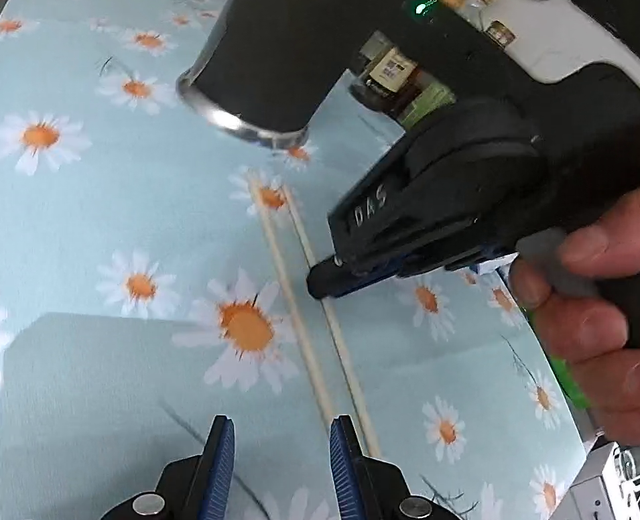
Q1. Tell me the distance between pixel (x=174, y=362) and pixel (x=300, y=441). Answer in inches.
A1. 2.5

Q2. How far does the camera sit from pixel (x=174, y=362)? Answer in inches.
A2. 6.2

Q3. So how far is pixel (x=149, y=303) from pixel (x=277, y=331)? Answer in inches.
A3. 2.5

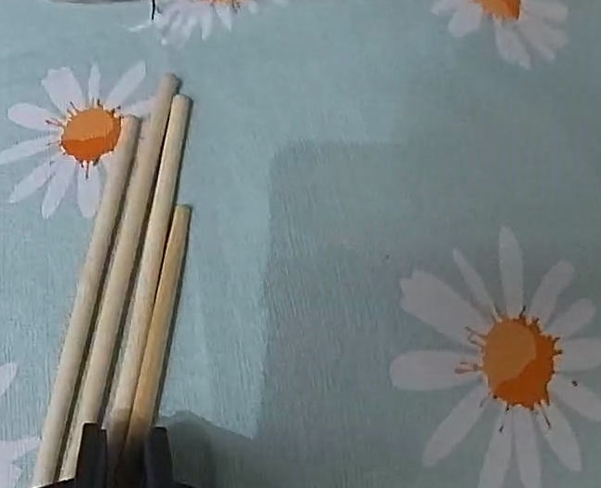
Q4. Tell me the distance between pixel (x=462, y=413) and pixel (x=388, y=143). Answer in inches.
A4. 3.0

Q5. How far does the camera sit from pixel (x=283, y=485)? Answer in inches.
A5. 4.8

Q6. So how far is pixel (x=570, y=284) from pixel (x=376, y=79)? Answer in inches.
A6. 3.2

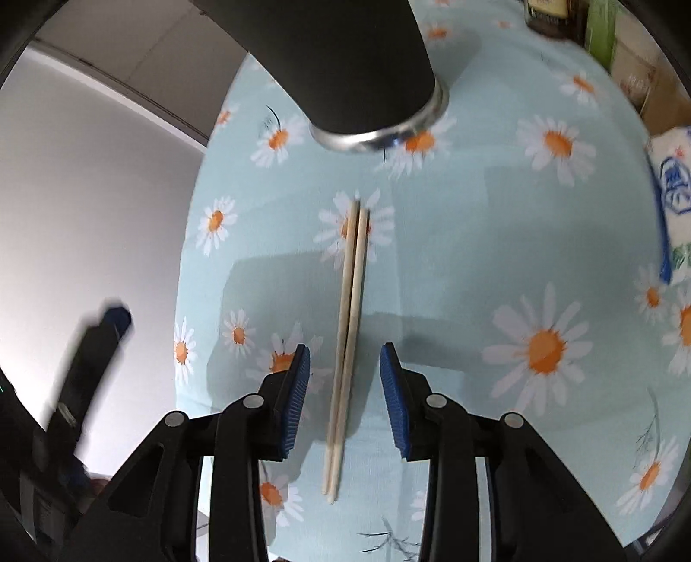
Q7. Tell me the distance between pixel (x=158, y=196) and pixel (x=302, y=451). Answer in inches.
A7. 59.8

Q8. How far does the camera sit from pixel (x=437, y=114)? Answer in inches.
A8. 6.0

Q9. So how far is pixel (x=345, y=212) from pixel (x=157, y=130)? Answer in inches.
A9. 64.4

